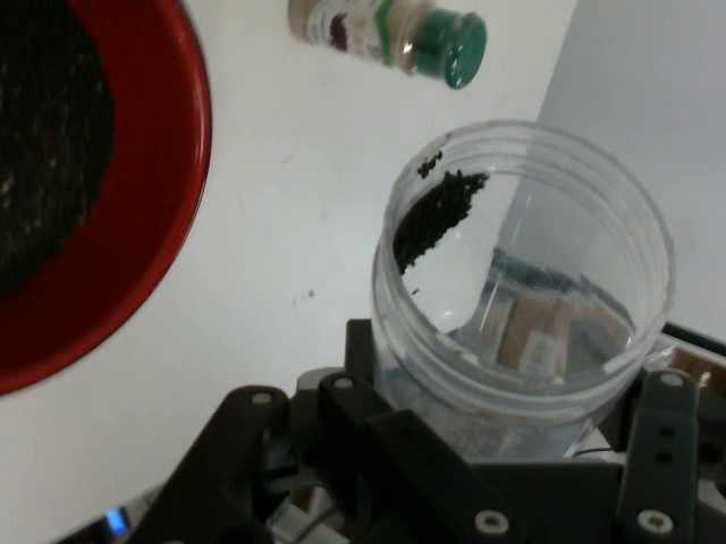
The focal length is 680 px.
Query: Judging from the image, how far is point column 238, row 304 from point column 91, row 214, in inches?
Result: 6.3 in
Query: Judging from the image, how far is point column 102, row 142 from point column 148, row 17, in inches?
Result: 2.4 in
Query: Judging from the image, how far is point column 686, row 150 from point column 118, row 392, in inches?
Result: 35.6 in
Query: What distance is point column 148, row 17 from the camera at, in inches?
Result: 9.3 in
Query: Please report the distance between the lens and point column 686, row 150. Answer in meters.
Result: 1.004 m
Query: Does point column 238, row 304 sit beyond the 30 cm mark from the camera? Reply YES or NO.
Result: YES
